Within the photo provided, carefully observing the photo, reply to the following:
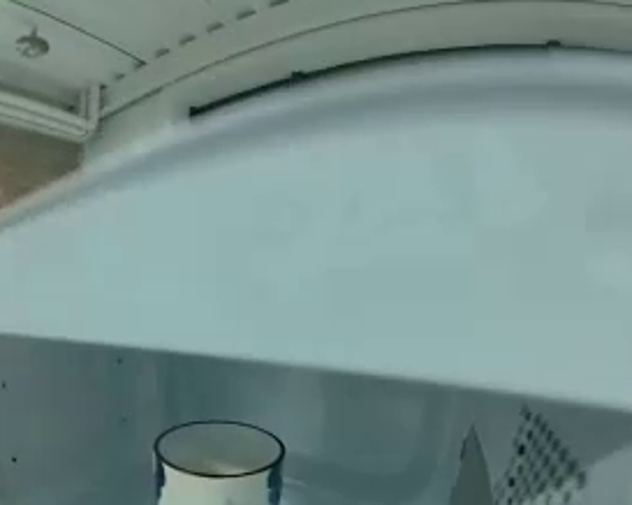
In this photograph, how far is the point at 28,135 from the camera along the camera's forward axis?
100.11 inches

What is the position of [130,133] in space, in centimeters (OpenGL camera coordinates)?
(-153.4, 116.0, -291.7)

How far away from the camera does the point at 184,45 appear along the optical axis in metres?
2.67

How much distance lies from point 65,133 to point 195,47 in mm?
1387

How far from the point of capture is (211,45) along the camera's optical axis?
2.61 metres

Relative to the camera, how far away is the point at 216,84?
2809 mm

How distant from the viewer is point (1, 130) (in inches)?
89.64

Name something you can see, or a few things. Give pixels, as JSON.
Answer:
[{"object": "white cup", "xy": [221, 496]}]

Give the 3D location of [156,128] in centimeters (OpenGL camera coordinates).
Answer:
(-124.9, 111.8, -284.0)

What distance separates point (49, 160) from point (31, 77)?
78.1cm

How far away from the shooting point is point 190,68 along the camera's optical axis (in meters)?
2.65

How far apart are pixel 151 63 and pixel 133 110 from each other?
0.44 meters

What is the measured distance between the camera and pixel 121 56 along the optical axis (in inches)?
102.05

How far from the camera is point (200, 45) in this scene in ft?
8.67
